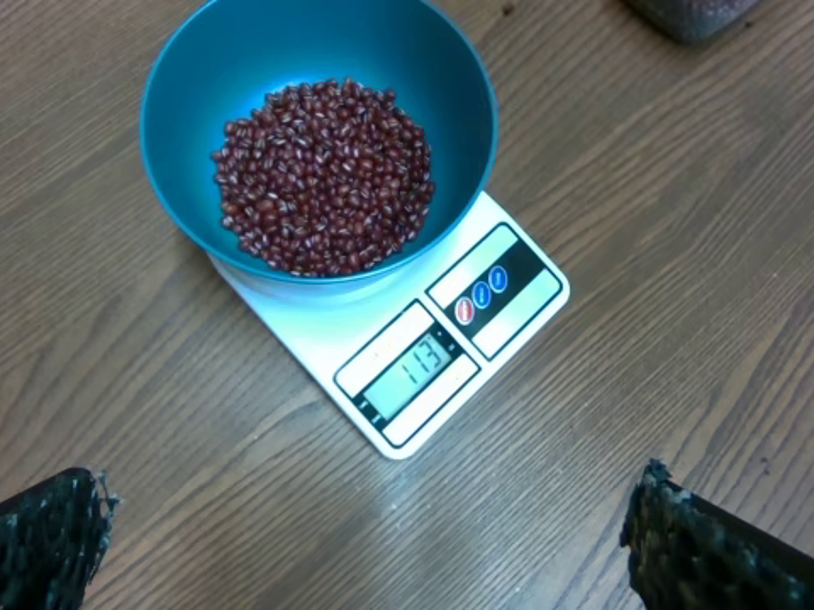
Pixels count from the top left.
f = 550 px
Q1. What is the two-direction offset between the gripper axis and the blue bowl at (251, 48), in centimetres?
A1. 6.6 centimetres left, 6.7 centimetres up

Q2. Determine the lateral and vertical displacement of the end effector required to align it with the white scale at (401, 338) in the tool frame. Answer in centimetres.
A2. 1.6 centimetres right, 8.1 centimetres down

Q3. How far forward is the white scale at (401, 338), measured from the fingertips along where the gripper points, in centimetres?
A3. around 20.2 centimetres

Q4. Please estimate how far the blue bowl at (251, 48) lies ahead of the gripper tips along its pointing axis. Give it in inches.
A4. around 10.3 inches

